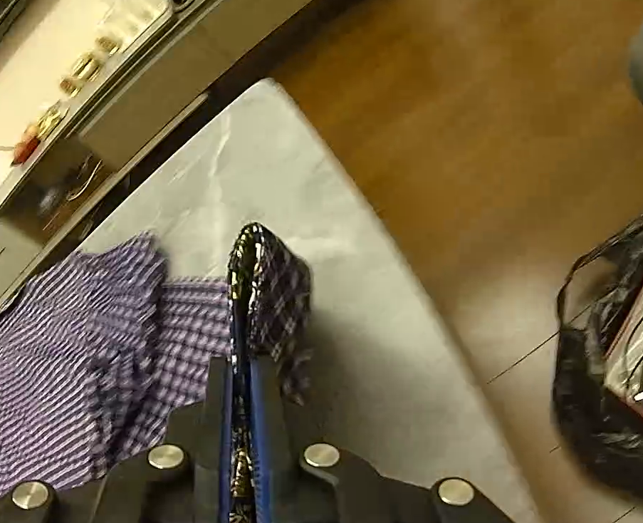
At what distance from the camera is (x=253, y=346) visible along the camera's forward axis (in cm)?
11.5

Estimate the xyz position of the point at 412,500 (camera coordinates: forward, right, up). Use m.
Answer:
(0.067, 0.017, -0.040)

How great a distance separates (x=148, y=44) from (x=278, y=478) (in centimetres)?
132.6

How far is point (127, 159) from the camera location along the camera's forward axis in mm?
1297

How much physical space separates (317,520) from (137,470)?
0.031 meters

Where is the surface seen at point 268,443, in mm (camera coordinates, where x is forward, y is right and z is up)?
(78, -9, -34)

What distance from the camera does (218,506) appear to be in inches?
2.45

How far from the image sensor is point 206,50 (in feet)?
3.911

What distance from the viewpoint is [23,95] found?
1.281m

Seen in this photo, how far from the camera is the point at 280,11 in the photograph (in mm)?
1203

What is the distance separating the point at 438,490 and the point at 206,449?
42mm

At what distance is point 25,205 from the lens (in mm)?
1281

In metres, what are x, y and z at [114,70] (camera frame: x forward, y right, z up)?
(1.110, -0.587, 0.570)

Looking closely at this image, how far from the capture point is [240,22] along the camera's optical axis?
1.181m

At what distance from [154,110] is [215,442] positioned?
4.439ft

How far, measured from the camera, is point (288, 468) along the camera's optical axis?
2.83 inches
